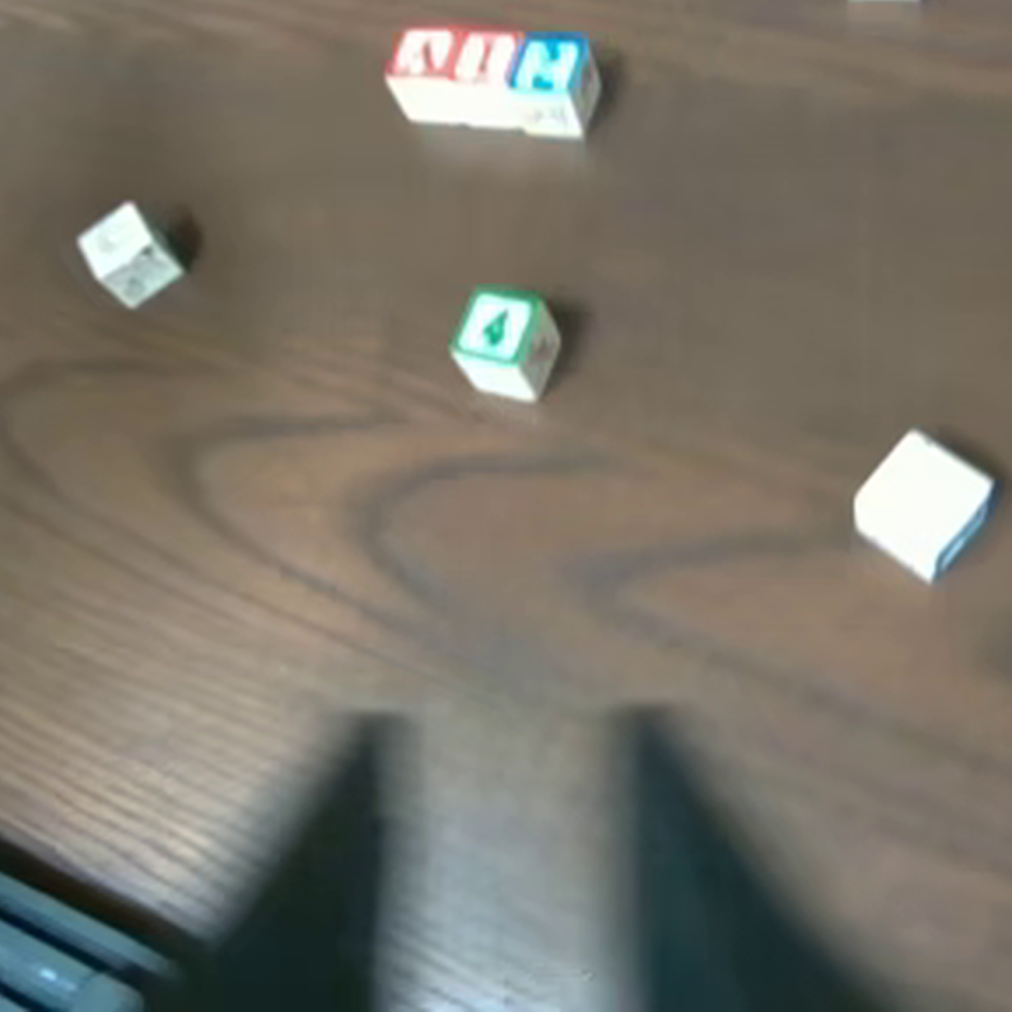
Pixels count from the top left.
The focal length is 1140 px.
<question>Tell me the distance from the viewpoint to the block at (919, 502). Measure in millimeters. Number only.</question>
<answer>355</answer>
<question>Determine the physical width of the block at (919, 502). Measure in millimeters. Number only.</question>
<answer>33</answer>
